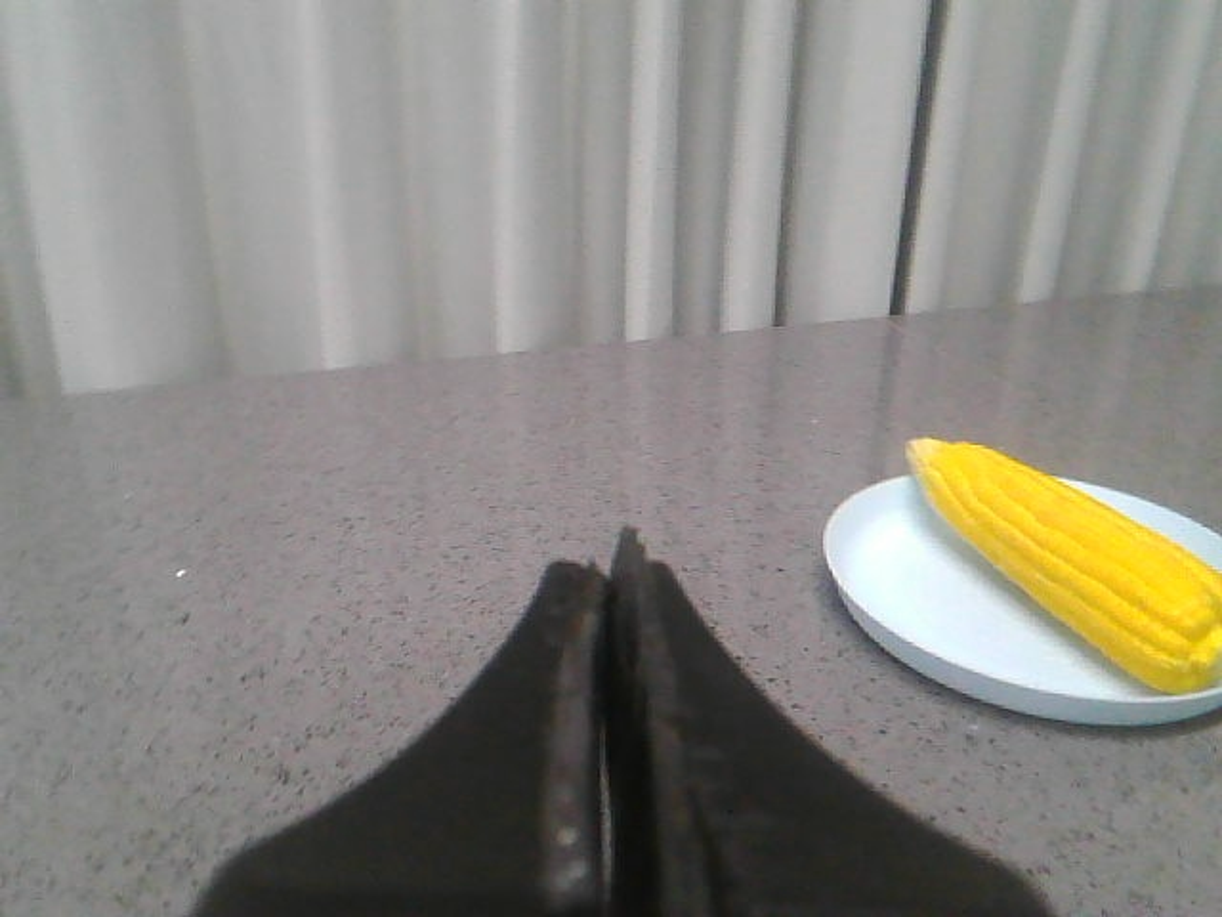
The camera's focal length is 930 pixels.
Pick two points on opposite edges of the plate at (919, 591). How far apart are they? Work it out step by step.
Actual size ≈ 15.0 cm
Opposite edges: (832, 519), (1137, 725)
Size in pixels = √((1137 - 832)² + (725 - 519)²) = 368 px
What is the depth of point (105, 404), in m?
0.668
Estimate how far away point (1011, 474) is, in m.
0.436
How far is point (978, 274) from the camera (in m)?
0.864
